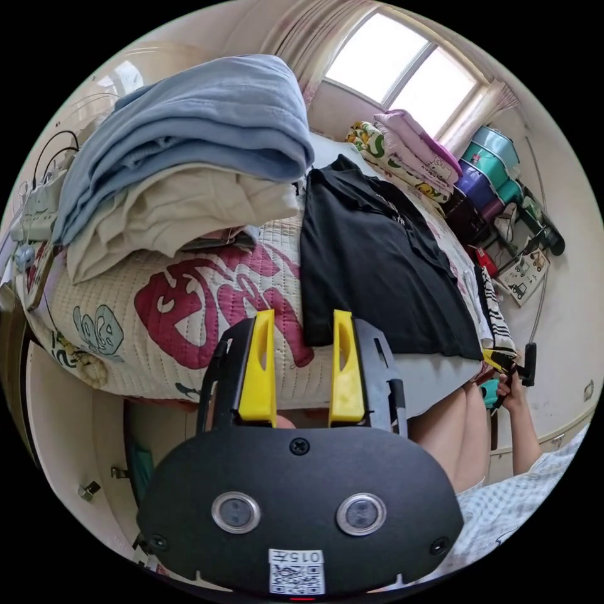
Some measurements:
The spot at pixel column 354, row 207 or the spot at pixel column 451, row 250: which one is nearer the camera?

the spot at pixel column 354, row 207

what is distance of the spot at pixel column 299, row 326 to the camera

19.0 cm

Which one is more distant from the lens: the spot at pixel column 333, row 236 or the spot at pixel column 228, row 277?

the spot at pixel column 333, row 236

Need the closer of the spot at pixel column 348, row 201 and the spot at pixel column 241, row 253 to the camera.

the spot at pixel column 241, row 253

From the spot at pixel column 228, row 277, how far is the spot at pixel column 333, row 236?

18.2 cm

